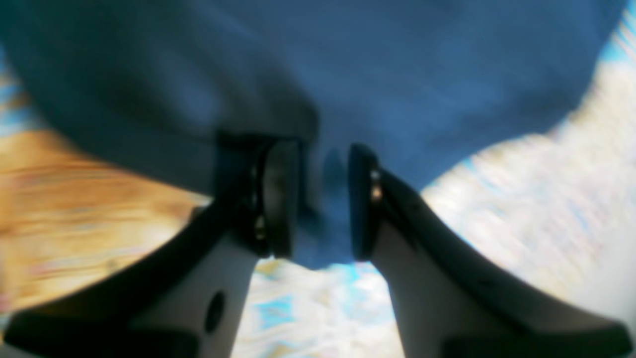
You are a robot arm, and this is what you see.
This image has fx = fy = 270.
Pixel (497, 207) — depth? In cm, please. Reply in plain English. The range from the camera to pixel (497, 207) is 20.3 centimetres.
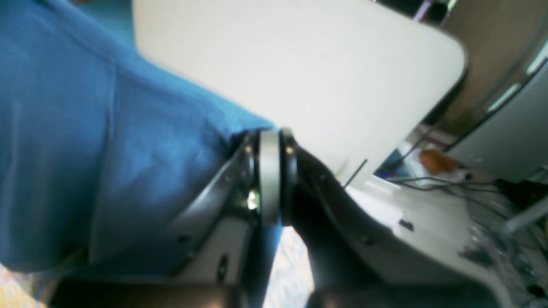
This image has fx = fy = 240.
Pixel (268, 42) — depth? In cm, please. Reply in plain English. The range from the camera to pixel (268, 42) is 50.9 centimetres.
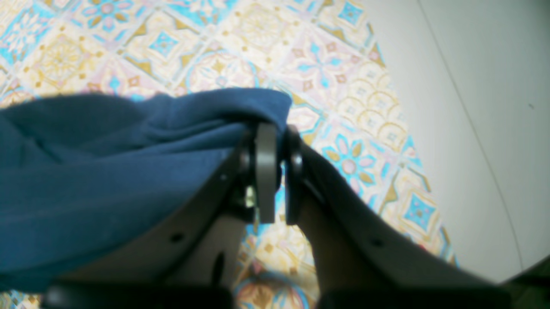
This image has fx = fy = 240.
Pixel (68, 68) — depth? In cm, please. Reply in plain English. The range from the camera to pixel (68, 68) is 27.4 centimetres.
